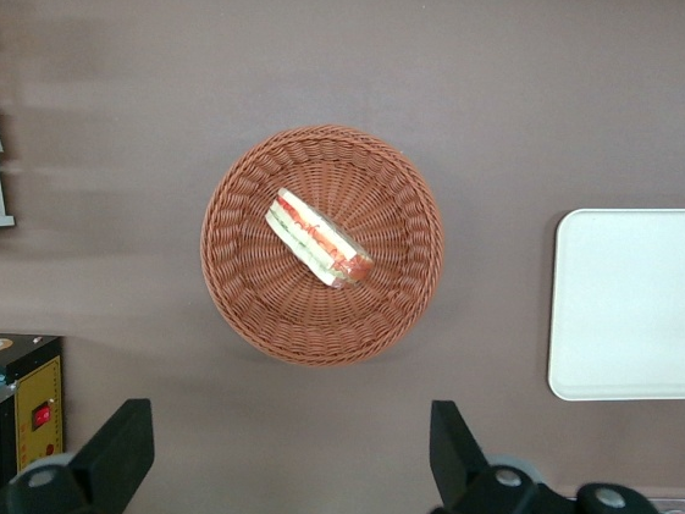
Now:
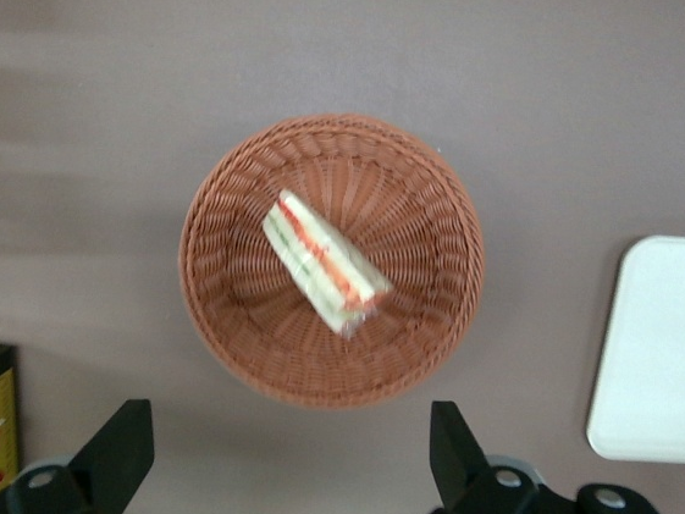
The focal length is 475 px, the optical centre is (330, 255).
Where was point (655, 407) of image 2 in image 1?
[601, 354]
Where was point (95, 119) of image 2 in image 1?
[129, 144]
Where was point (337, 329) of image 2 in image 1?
[329, 283]
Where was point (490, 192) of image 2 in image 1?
[445, 182]
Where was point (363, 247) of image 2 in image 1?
[347, 230]
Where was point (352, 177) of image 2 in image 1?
[334, 176]
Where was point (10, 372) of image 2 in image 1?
[58, 359]
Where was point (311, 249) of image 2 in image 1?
[306, 227]
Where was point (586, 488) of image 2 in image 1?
on the gripper
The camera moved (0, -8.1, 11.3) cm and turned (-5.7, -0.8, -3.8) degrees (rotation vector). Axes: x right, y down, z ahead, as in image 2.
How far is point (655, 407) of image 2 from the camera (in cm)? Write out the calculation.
Same point in image 1: (601, 354)
Lens distortion: small
Corrected for the turn = (601, 354) rotated by (5.7, 0.8, 3.8) degrees = (599, 324)
Parallax in y = 324 − 407 = -83 px
Pixels from centre = 324 − 255 = 69 px
Depth = (focal length × move down − pixels from centre × move ahead) ÷ parallax = (475 × (-8.1) − 69 × 11.3) ÷ (-83) = (-3847.5 − 779.7) ÷ (-83) = -4627.2 ÷ (-83) = 55.7 cm
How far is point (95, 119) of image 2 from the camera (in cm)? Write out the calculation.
Same point in image 1: (129, 144)
Lens distortion: small
Corrected for the turn = (129, 144) rotated by (5.7, 0.8, 3.8) degrees = (140, 80)
Parallax in x = 140 − 95 = 45 px
Pixels from centre = 140 − 330 = -190 px
Depth = (focal length × move right − pixels from centre × move ahead) ÷ parallax = (475 × 0 − (-190) × 11.3) ÷ 45 = (0 − (-2147)) ÷ 45 = 2147 ÷ 45 = 47.7 cm
